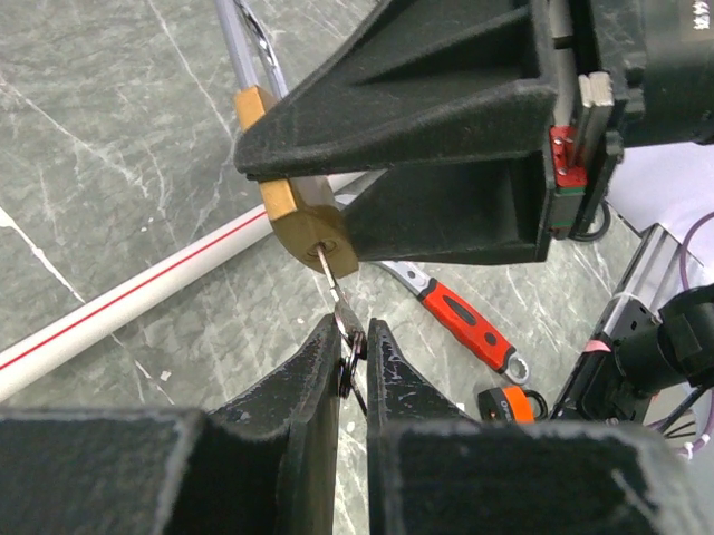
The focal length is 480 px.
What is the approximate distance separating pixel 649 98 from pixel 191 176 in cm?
38.0

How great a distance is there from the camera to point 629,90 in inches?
4.35

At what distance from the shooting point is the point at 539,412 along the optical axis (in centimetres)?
44.5

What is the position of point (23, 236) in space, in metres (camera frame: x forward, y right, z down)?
(0.353, -0.238, -0.022)

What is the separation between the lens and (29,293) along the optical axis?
1.104 feet

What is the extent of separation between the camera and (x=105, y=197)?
39.1cm

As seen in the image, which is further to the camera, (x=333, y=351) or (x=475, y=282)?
(x=475, y=282)

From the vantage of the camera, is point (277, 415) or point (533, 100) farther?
point (533, 100)

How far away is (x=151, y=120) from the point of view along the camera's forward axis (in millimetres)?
444

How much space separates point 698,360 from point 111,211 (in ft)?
1.70

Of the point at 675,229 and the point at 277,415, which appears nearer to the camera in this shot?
the point at 277,415

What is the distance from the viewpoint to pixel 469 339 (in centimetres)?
44.5

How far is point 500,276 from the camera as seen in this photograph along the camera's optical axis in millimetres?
519

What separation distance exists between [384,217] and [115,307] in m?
0.23

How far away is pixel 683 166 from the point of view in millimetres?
635

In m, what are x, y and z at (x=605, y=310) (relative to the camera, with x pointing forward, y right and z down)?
(0.562, 0.298, 0.052)

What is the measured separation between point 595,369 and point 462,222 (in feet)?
1.31

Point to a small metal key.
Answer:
[335,292]
